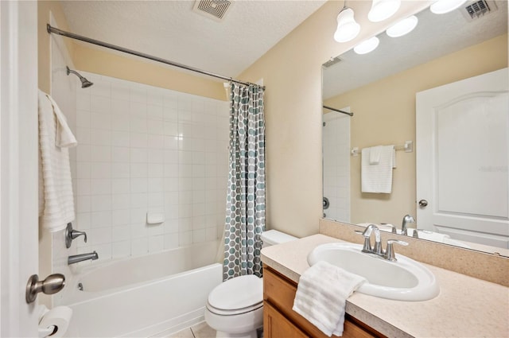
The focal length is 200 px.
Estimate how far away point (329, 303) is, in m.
0.709
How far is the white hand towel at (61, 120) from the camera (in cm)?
112.4
